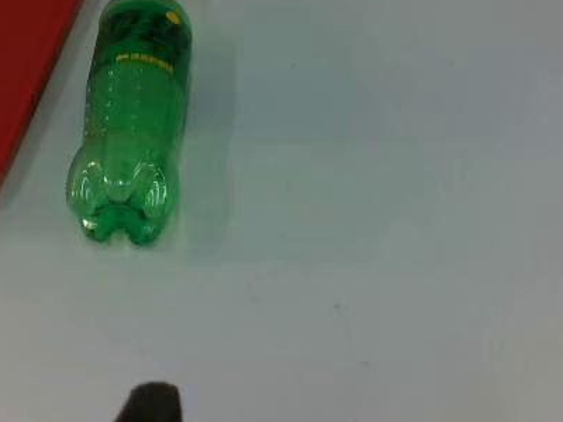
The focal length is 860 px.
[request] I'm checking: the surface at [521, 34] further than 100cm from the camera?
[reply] no
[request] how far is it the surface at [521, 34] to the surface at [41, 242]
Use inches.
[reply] 14.3in
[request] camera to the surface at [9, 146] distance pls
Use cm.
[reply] 51.9cm
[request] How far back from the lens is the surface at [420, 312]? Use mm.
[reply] 465mm
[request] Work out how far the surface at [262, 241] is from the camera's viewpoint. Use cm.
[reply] 49.1cm
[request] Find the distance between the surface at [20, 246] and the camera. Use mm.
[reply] 481mm
